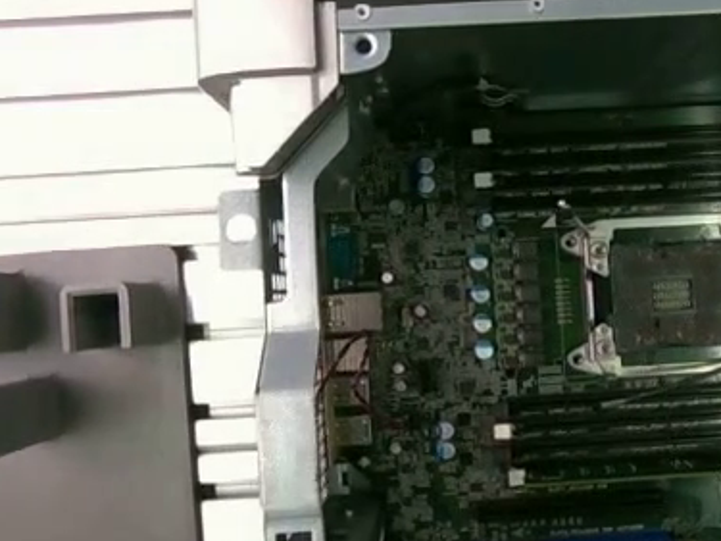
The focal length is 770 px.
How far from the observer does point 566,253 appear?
14.00 inches

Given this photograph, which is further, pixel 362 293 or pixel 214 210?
pixel 214 210

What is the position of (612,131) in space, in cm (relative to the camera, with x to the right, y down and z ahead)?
(12.0, -6.6, 35.3)

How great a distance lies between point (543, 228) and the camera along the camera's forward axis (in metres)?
0.358

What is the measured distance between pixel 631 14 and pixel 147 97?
0.861 feet

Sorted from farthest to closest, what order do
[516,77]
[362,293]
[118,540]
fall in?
[118,540]
[362,293]
[516,77]

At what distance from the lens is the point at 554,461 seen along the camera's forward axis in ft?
1.151

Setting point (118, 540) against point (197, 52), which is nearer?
point (197, 52)

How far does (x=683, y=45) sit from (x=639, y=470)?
0.200 m

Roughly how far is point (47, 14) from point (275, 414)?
28.8cm

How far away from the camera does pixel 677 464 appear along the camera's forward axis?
0.345m

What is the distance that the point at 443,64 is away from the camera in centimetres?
27.0

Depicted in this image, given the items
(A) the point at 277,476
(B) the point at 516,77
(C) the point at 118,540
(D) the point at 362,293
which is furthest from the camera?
(C) the point at 118,540

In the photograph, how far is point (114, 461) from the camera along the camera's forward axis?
1.268ft

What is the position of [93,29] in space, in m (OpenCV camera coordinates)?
(-0.134, -0.121, 0.402)

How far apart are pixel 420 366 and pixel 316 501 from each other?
0.501ft

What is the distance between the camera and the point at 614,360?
1.152ft

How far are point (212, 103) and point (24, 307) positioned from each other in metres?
0.137

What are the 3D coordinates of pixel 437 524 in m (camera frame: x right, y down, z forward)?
(0.037, 0.120, 0.358)

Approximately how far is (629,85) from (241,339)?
0.723 feet

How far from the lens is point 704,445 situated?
343mm

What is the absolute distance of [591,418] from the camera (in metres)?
0.351

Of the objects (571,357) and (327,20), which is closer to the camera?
(327,20)
